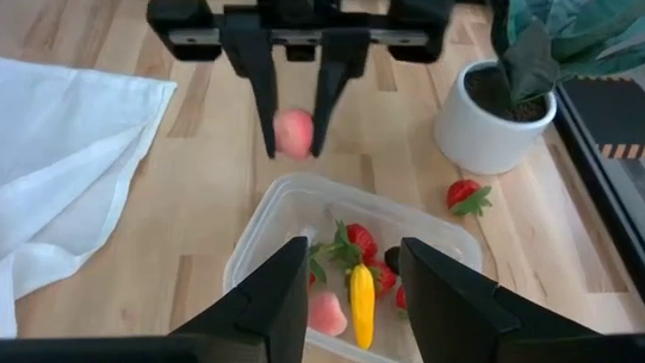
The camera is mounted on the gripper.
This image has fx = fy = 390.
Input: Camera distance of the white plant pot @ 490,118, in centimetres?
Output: It's 35.3 centimetres away.
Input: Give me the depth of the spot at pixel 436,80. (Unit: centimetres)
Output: That's 48.9 centimetres.
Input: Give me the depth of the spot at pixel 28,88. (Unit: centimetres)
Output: Approximately 41.4 centimetres.
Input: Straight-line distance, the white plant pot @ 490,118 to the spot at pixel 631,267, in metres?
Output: About 0.192 metres.
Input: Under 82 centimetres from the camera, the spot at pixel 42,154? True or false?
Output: True
